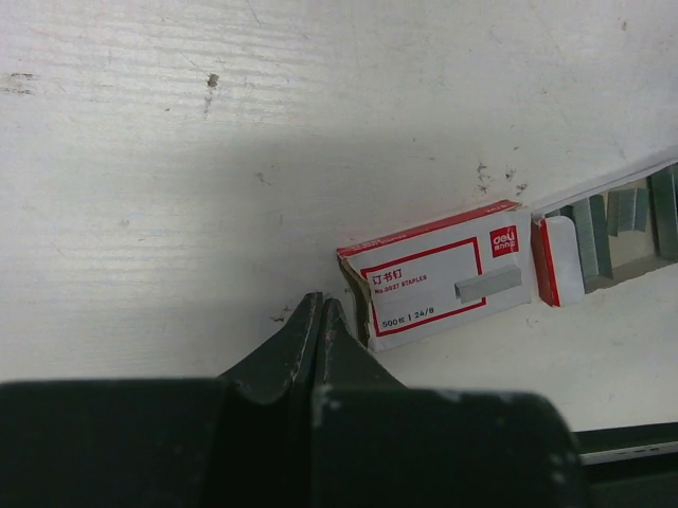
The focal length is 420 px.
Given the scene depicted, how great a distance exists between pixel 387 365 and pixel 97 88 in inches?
5.35

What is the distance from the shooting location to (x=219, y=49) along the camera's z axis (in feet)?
0.403

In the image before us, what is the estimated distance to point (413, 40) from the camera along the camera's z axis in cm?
13.3

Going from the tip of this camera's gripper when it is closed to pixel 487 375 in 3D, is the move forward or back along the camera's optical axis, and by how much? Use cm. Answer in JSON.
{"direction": "forward", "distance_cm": 2.8}

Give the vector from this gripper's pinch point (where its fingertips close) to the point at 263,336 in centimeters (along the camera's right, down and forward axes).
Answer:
(-2.2, 1.1, 0.2)

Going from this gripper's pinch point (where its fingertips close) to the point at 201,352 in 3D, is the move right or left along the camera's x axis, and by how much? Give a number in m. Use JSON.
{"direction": "left", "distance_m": 0.043}

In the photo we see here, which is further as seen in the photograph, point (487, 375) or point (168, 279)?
point (487, 375)

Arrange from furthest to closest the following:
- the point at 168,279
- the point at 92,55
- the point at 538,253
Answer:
the point at 538,253 → the point at 168,279 → the point at 92,55

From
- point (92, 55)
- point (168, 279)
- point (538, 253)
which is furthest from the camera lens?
point (538, 253)

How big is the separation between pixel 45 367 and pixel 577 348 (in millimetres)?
210

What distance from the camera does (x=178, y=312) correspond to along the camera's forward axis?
0.143m

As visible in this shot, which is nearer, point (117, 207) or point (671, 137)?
point (117, 207)

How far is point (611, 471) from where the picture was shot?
8.55 inches

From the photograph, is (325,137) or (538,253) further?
(538,253)

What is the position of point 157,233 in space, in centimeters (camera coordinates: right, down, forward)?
(-5.8, -0.8, 13.4)

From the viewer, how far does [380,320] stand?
0.147 meters

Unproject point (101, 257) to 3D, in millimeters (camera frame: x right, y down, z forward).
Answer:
(-76, 0, 133)

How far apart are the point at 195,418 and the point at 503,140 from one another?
0.147 metres

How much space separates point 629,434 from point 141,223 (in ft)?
0.804

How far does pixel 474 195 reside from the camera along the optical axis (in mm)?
152

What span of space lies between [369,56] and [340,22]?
1.3cm

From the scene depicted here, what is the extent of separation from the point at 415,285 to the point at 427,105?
0.061 meters

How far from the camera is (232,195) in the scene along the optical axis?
135mm

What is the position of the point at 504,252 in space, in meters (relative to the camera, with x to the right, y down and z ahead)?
(0.060, -0.002, 0.148)

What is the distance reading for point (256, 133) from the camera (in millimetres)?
132

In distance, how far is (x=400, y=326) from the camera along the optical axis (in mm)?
149

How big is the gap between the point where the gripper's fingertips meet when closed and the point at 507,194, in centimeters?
8.1
